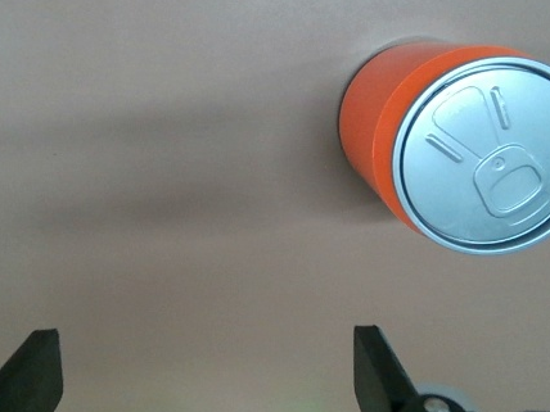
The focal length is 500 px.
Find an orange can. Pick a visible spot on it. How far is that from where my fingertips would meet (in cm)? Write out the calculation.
Where the fingertips would meet: at (208, 334), depth ≈ 16.4 cm
Orange can: at (473, 139), depth ≈ 39.5 cm
Forward = object depth − fingertip depth = 39.5 − 16.4 = 23.1 cm
Right of the fingertips ≈ 19.6 cm
Down from the fingertips ≈ -7.1 cm
Distance = √(forward² + right² + down²) = √(23.1² + 19.6² + (-7.1)²) = 31.1 cm
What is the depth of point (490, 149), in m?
0.397
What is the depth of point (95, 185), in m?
0.623
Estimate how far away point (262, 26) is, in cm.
57.7
